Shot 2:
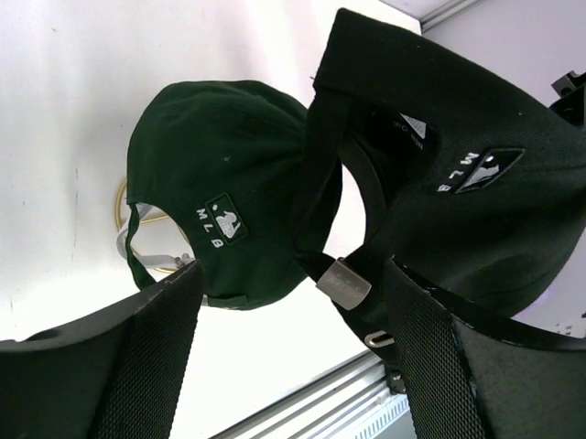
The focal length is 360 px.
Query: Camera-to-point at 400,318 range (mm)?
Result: 125
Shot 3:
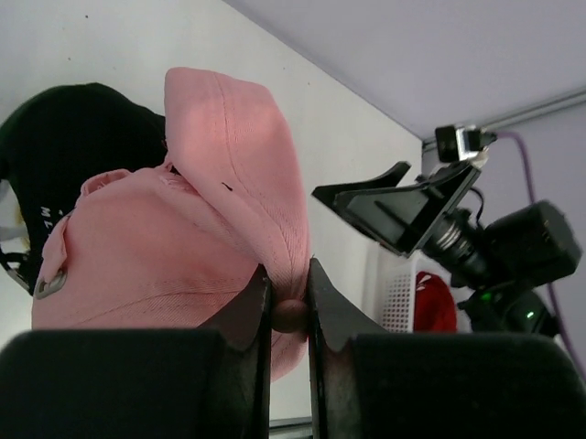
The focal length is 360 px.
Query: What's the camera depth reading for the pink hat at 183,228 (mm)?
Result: 164
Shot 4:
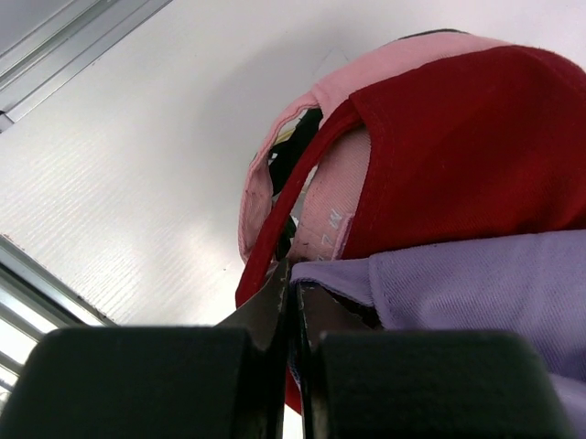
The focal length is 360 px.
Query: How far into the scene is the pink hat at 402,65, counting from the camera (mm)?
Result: 167
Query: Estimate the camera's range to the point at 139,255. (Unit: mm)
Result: 306
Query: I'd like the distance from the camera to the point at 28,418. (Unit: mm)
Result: 30
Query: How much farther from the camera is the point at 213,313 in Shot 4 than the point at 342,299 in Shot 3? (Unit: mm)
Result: 236
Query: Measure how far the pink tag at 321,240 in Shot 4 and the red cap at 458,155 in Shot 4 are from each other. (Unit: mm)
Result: 67
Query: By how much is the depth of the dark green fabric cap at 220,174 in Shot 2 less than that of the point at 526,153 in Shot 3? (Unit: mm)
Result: 635
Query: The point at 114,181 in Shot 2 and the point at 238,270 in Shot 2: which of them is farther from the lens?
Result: point at 114,181 in Shot 2
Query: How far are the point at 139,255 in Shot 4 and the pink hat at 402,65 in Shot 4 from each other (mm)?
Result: 252
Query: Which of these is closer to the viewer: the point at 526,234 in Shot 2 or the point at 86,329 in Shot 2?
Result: point at 86,329 in Shot 2
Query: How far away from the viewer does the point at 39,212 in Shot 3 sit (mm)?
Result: 240
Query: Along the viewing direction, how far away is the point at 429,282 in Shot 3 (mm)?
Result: 768
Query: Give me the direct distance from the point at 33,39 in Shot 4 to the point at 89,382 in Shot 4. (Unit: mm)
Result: 344
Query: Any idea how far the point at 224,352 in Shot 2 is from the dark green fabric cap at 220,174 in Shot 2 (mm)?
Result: 307
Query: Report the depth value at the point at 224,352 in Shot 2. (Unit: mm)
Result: 455
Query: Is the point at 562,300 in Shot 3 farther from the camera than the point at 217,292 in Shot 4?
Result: yes
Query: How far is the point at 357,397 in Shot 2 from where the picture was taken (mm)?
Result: 599
